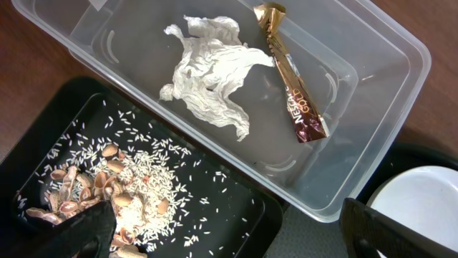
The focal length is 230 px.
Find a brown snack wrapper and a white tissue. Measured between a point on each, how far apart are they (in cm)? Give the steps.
Brown snack wrapper: at (310, 128), depth: about 27.1 cm
White tissue: at (212, 69), depth: about 24.6 cm
Offset in the image plane: about 12.9 cm
Depth offset = 27.1 - 24.6 = 2.5 cm
Distance = sqrt(offset in the image plane^2 + depth offset^2) = sqrt(12.9^2 + 2.5^2) = 13.1 cm
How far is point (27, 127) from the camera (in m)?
0.26
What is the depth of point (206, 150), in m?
0.28
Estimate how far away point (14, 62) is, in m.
0.26
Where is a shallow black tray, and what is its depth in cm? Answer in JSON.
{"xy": [76, 104], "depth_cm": 26.6}
